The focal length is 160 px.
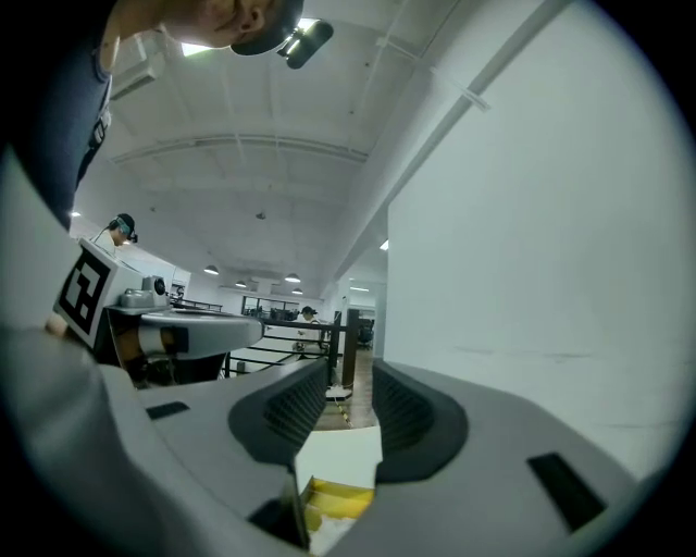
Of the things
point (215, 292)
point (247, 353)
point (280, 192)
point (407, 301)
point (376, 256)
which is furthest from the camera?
point (215, 292)

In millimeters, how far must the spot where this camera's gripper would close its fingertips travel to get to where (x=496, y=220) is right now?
647

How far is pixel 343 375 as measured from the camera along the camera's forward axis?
218.0 centimetres

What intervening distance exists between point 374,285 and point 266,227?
362.2cm

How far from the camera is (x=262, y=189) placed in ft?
9.664

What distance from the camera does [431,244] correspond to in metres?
0.770

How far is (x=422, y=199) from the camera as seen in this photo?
86.7cm

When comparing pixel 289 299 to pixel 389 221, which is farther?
pixel 289 299

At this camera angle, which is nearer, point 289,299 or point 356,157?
point 356,157

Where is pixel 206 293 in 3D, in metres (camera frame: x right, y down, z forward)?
(-5.689, 0.556, 5.268)

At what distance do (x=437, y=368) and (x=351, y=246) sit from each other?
1936 millimetres

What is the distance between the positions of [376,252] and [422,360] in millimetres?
3767

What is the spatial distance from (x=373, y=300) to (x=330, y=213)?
9.233 ft

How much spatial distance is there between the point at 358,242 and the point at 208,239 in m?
5.965

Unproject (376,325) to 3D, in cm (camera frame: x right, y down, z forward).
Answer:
(78.2, 133.3, 453.1)

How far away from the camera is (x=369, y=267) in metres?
4.882

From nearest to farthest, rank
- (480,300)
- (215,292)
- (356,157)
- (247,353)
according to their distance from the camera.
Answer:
(480,300) < (247,353) < (356,157) < (215,292)

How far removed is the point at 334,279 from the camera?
13.959ft

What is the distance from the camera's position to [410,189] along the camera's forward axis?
1.008 meters

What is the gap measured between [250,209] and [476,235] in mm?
4484

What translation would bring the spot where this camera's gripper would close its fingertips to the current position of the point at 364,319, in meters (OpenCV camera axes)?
(0.478, 1.173, 4.784)

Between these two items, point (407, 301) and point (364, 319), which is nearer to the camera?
point (407, 301)

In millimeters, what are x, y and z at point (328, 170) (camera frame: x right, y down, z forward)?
(-354, -1888, 2517)

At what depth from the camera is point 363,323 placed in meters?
4.962

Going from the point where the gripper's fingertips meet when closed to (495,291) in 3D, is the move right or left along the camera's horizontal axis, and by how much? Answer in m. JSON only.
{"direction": "right", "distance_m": 0.471}

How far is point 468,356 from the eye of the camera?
47.0 cm

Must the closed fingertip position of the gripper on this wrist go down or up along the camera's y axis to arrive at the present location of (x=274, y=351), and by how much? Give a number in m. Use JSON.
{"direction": "down", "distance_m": 0.884}
